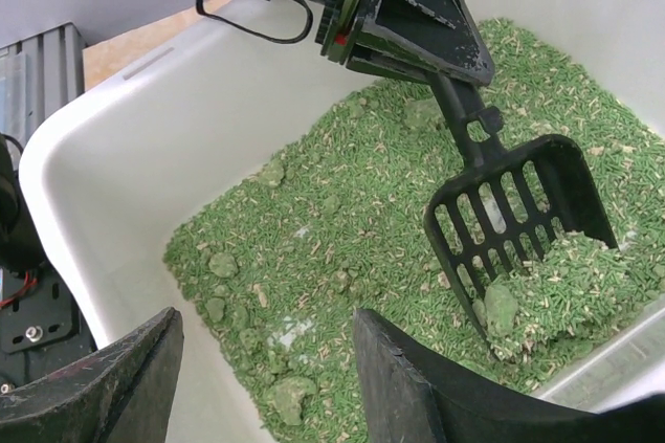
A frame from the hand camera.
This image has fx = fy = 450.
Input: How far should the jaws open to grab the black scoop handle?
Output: 2.4cm.
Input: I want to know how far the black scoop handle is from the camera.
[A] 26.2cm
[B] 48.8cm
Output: [A]
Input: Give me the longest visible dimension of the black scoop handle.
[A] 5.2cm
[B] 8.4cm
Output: [A]
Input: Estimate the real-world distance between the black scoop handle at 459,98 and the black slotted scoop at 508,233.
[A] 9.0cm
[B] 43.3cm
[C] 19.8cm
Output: [A]
